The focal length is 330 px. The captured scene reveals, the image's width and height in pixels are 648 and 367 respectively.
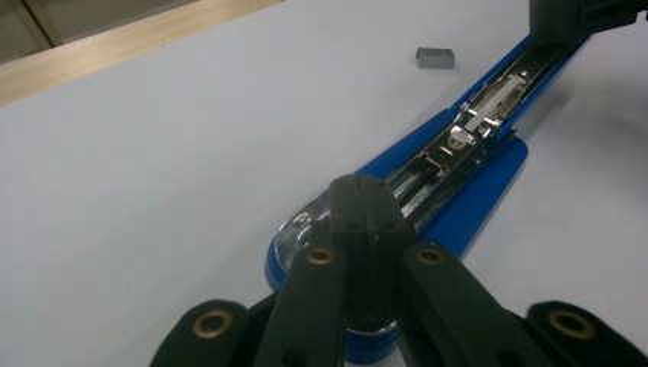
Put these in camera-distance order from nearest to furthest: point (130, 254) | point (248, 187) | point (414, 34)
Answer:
point (130, 254)
point (248, 187)
point (414, 34)

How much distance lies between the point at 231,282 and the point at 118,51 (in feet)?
0.808

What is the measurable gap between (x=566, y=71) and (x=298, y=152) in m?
0.194

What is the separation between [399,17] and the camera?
0.269m

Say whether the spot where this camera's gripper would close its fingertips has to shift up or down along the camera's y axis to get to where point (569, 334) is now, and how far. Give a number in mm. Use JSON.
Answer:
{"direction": "down", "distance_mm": 17}

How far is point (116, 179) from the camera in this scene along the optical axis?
0.515ft

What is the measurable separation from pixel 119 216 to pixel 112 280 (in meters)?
0.030

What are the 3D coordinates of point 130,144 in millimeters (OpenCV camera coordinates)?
(-101, -20, 172)

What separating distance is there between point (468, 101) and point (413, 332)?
0.113m

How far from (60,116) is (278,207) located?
141 millimetres

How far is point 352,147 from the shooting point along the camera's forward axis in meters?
0.174

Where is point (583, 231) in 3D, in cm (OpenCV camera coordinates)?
(11.3, 2.1, 14.3)

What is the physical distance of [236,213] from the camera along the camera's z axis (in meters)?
0.146

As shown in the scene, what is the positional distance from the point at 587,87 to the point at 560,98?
2.7cm

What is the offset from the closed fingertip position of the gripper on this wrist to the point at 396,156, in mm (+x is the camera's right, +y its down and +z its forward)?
(22, -19, 33)

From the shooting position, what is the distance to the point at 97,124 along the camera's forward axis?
18.1cm

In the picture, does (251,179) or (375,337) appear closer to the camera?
(375,337)

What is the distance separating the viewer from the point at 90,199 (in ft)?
0.490

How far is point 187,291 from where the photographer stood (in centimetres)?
12.4

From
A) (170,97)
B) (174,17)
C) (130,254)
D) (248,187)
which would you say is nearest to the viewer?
(130,254)

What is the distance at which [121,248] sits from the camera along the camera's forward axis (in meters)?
0.134

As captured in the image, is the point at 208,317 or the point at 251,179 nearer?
the point at 208,317

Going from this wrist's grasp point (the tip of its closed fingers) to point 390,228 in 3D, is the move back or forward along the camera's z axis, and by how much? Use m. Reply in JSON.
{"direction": "back", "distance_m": 0.035}

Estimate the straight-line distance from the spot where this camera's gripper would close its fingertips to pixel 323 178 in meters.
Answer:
0.049

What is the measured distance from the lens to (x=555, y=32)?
0.507 feet

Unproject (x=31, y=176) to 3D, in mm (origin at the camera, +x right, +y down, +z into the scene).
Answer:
(-140, -3, 157)

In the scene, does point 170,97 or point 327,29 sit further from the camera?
point 327,29
